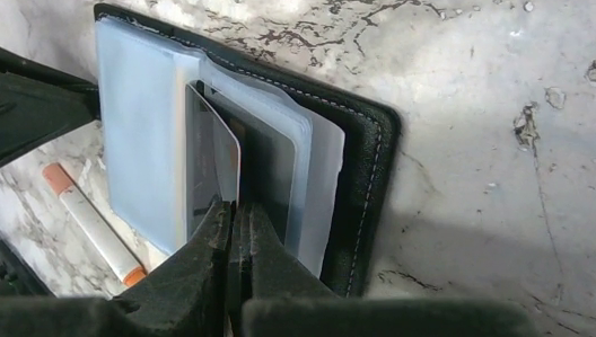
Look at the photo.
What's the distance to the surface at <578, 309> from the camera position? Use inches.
Maybe 4.3 in.
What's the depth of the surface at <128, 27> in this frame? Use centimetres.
It's roughly 19.7 cm from the lens.
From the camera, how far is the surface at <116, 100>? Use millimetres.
Close to 210 mm.
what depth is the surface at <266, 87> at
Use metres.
Roughly 0.152 m.
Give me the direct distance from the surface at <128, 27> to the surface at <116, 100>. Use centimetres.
About 3.3 cm apart.
